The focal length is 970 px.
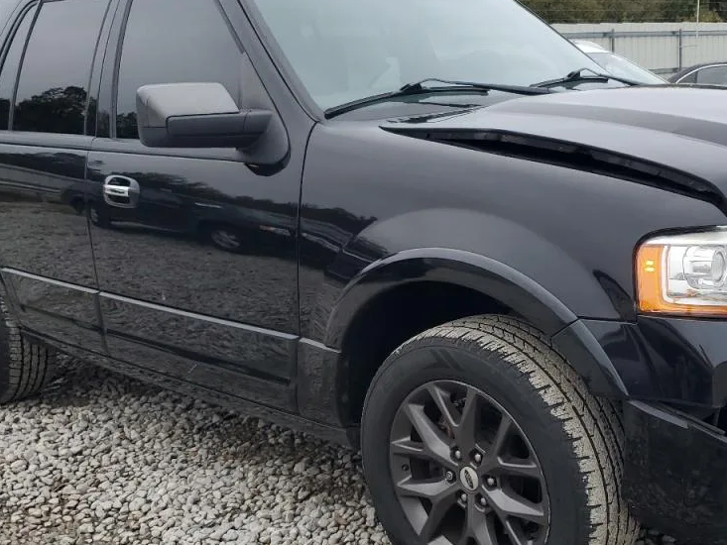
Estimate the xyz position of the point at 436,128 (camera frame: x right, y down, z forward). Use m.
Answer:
(0.21, -0.42, 2.83)

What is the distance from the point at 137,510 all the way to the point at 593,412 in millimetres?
2015

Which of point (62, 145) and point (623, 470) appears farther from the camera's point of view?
point (62, 145)

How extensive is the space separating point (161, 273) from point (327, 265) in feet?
2.91

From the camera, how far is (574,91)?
330 centimetres

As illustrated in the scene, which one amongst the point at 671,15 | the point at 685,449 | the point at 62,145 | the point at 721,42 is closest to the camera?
the point at 685,449

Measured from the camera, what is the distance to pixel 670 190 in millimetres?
2315

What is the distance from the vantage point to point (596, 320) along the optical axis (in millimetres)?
2346

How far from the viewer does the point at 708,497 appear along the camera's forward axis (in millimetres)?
2247

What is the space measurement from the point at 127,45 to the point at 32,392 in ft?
6.56

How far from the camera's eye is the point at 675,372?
2227 mm

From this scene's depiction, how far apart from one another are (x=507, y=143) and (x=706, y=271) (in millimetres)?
694

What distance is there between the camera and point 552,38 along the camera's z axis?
13.3 ft

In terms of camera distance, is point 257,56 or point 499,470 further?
point 257,56

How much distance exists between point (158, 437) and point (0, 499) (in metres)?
0.71

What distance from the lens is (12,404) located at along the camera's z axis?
501 cm

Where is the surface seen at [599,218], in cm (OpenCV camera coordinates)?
(58, -13, 237)

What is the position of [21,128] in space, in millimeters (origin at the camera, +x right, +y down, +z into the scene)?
(-1461, -620, 4358)

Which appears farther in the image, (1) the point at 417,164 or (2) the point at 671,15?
(2) the point at 671,15

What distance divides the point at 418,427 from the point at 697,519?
82 cm

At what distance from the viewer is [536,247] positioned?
2462 mm

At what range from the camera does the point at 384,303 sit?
2938mm

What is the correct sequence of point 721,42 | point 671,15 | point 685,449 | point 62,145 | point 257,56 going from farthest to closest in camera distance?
point 671,15, point 721,42, point 62,145, point 257,56, point 685,449
